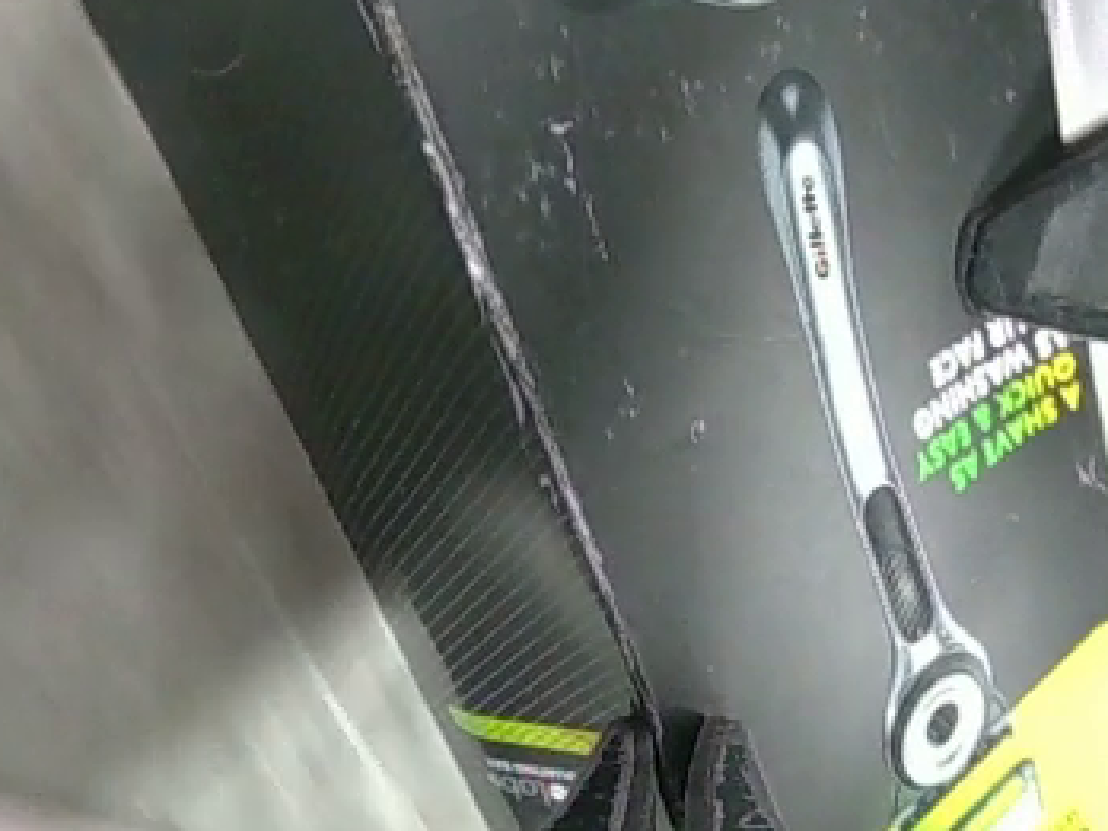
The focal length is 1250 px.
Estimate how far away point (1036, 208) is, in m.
0.16
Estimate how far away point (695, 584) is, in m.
0.14
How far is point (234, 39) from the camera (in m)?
0.12
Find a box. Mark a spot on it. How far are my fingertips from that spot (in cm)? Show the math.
Where the fingertips would meet: at (687, 745), depth ≈ 14.9 cm
Box: at (584, 141), depth ≈ 12.0 cm
Forward = object depth - fingertip depth = 12.0 - 14.9 = -2.9 cm
Right of the fingertips ≈ -0.9 cm
Down from the fingertips ≈ -6.2 cm
Distance = sqrt(forward^2 + right^2 + down^2) = sqrt((-2.9)^2 + (-0.9)^2 + (-6.2)^2) = 6.9 cm
